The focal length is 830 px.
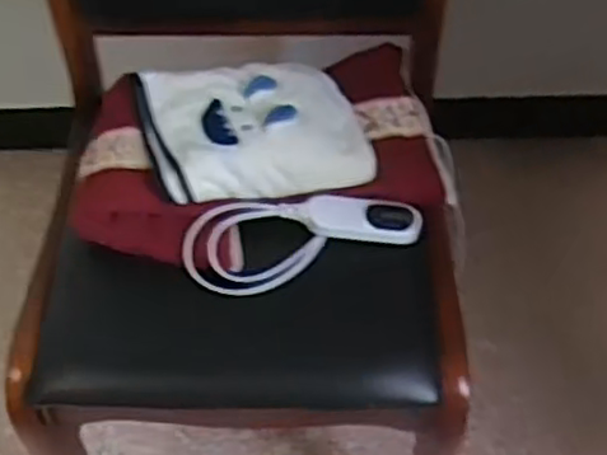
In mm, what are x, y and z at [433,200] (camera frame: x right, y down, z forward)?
(136, -29, 879)

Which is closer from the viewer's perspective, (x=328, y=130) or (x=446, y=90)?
(x=328, y=130)

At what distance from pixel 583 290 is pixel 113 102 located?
88.0 centimetres

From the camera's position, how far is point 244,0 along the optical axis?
3.156ft

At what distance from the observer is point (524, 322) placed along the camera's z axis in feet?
4.737

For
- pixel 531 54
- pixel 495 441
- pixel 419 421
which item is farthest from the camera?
pixel 531 54

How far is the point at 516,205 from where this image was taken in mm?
1496

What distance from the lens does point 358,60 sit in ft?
3.157

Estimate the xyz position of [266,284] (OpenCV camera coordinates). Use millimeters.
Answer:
(-36, 56, 819)

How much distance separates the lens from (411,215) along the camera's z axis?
33.39 inches

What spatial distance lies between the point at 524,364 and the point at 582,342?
9.8 centimetres

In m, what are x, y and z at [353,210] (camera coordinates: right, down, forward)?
(0.050, -0.017, 0.850)

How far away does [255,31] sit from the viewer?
0.985m

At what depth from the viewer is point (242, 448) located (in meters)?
1.180

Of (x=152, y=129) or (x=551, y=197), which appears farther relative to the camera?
(x=551, y=197)

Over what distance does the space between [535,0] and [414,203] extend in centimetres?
69.9

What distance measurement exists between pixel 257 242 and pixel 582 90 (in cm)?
81.6

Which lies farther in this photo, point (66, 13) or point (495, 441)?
point (495, 441)

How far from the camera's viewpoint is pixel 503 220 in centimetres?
149.9

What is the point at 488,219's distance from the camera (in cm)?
150.6

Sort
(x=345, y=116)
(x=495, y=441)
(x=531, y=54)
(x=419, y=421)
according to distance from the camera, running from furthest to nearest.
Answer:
(x=531, y=54)
(x=495, y=441)
(x=345, y=116)
(x=419, y=421)

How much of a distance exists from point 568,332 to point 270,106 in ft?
2.552

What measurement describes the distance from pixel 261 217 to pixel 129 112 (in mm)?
192
